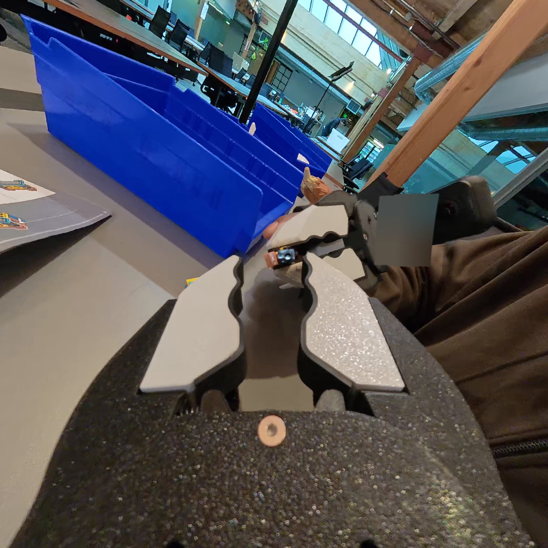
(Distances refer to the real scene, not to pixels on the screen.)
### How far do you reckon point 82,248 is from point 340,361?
0.2 m

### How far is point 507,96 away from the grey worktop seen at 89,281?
4.7 m

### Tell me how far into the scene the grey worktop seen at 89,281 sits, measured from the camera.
0.2 m

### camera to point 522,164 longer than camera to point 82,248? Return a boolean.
true

